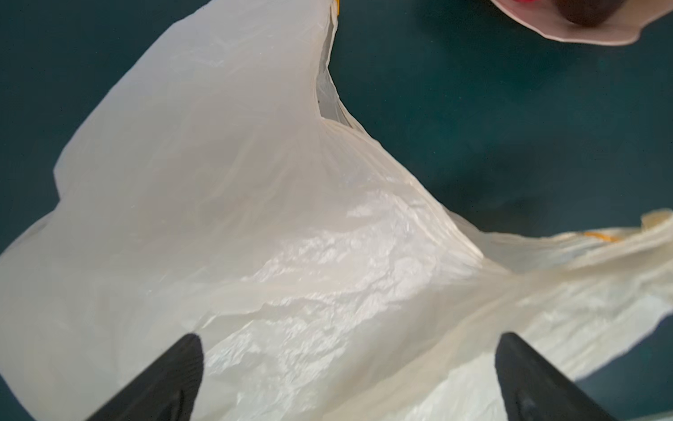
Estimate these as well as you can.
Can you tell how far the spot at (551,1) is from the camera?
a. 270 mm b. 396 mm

a

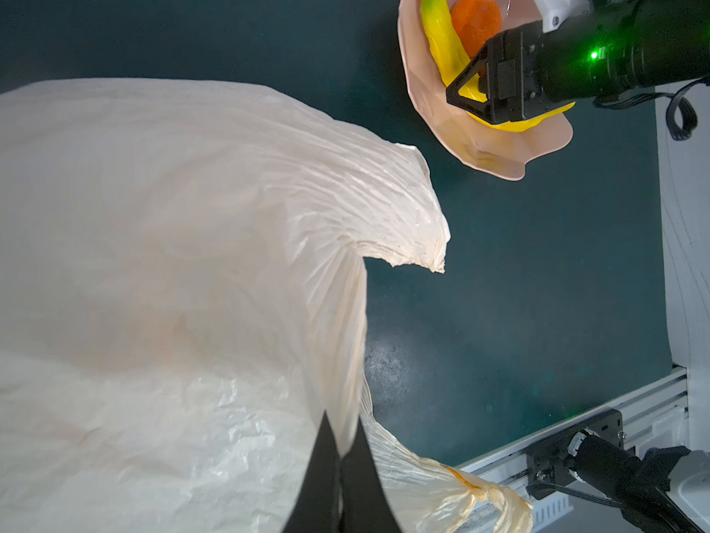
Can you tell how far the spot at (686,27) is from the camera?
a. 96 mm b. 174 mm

b

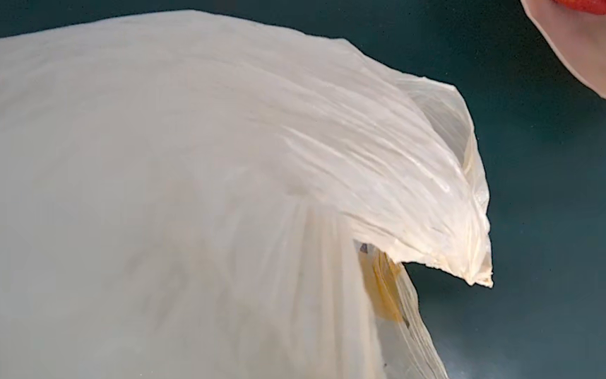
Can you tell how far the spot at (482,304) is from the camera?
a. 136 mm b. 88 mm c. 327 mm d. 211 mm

c

